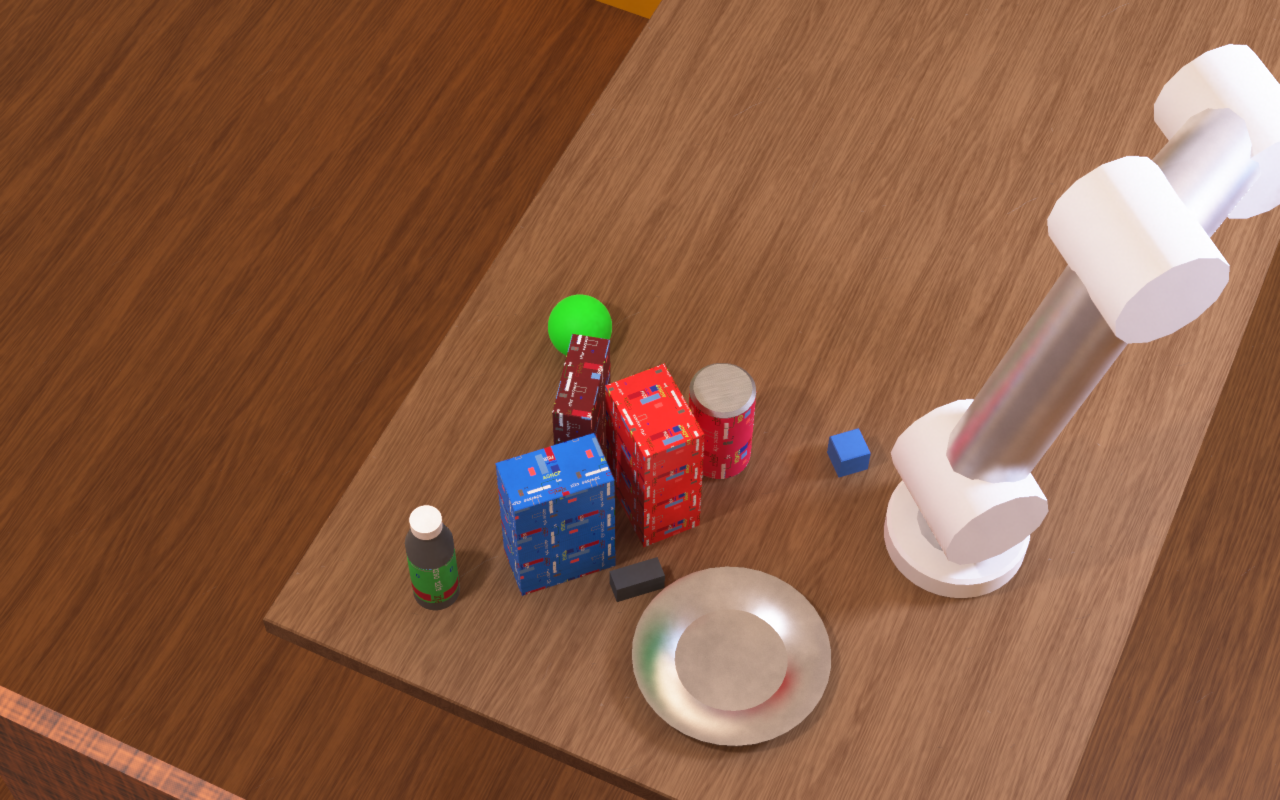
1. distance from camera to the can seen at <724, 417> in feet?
6.7 feet
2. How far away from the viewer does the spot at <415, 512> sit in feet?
6.4 feet
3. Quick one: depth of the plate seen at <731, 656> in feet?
6.7 feet
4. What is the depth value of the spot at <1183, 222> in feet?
5.7 feet
